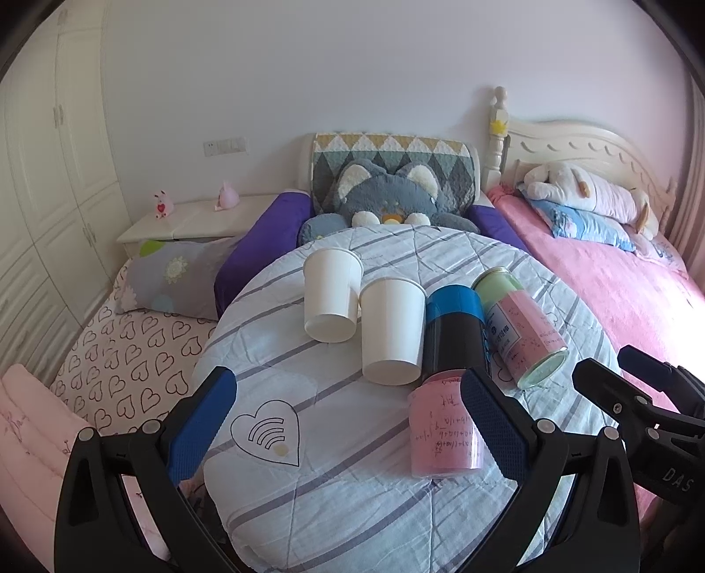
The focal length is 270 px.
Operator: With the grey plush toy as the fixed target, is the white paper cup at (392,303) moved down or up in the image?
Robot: up
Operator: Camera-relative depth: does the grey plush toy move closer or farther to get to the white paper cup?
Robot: closer
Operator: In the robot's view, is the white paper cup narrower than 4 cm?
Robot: no
